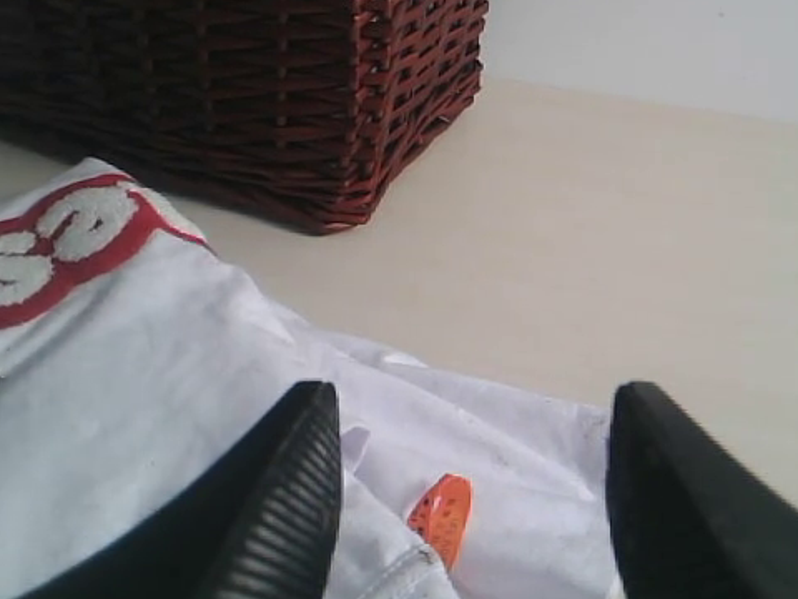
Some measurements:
[request] Is the orange tag located at x=438, y=514 sitting left or right of the fingertips?
(A) right
(B) left
[reply] B
[request] how far up or down should you move the gripper, in its own frame, to line up on the orange tag located at x=438, y=514?
(A) 136 mm down
(B) 136 mm up
[reply] A
[request] Advance the TCP 200 mm along its approach direction: would it remain short of the orange tag located at x=438, y=514?
(A) No
(B) Yes
[reply] A
